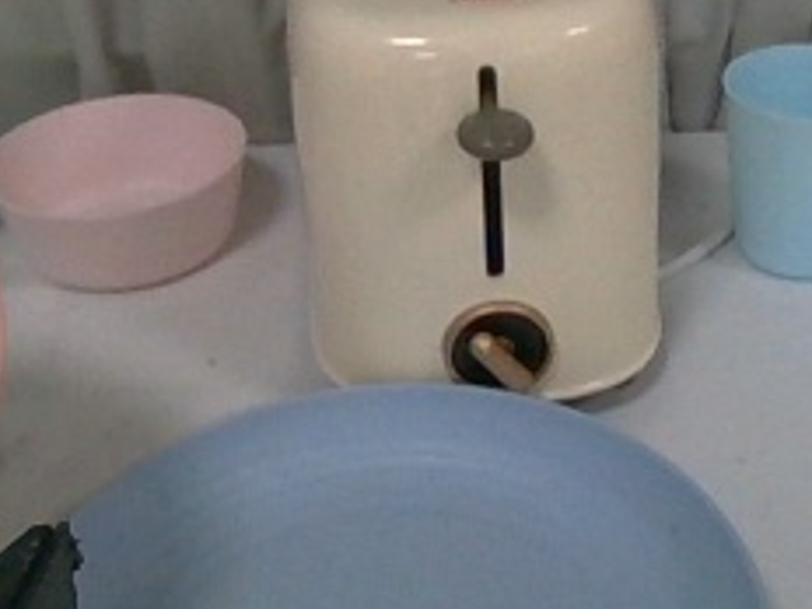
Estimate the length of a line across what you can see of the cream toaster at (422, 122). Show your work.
True span ≈ 12.6 cm
Opposite edges: (295, 122), (659, 122)
Span in pixels = 659 - 295 = 364 px
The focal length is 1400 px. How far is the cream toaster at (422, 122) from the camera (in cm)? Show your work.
Distance from the camera = focal length × true span / span in pixels = 1400 × 12.6 / 364 = 48.5 cm
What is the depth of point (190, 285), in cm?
61.7
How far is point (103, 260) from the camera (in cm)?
60.4
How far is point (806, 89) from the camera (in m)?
0.634
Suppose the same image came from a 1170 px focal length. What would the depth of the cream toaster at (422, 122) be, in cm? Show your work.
Distance from the camera = focal length × true span / span in pixels = 1170 × 12.6 / 364 = 40.5 cm
